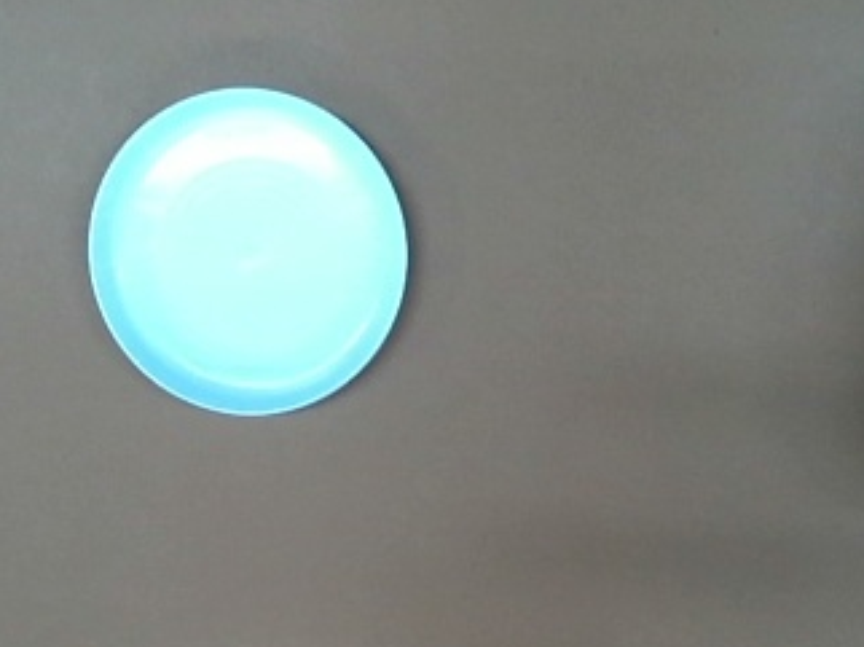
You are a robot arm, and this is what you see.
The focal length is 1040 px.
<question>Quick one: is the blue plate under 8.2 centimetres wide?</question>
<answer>Nope.</answer>
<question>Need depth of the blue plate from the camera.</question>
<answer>60.4 centimetres.</answer>
